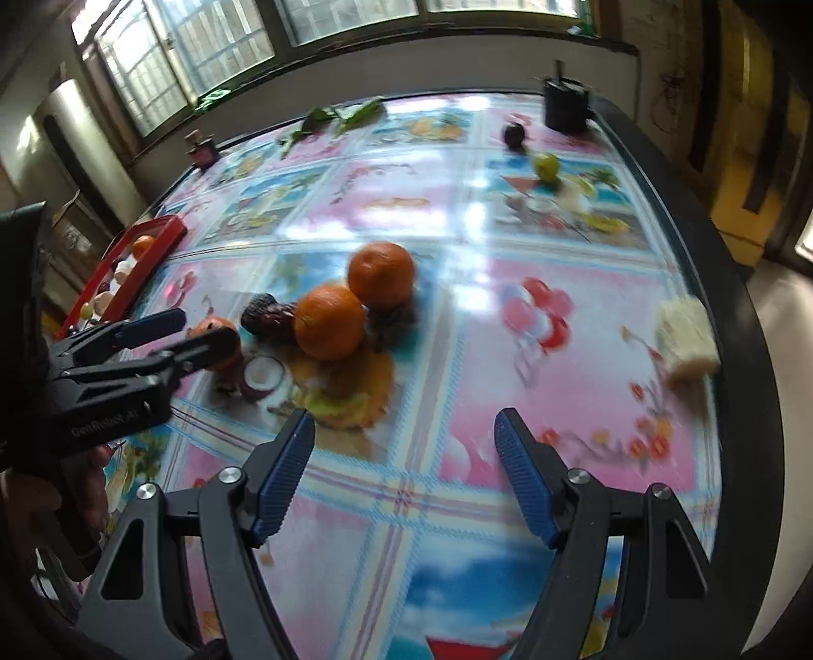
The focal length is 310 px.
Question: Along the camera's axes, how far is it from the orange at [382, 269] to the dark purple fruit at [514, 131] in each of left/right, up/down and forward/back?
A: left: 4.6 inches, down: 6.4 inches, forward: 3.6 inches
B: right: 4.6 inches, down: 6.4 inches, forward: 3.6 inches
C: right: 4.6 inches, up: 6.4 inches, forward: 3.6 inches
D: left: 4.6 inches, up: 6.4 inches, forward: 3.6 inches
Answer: C

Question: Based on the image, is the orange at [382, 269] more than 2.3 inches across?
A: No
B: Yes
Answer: A

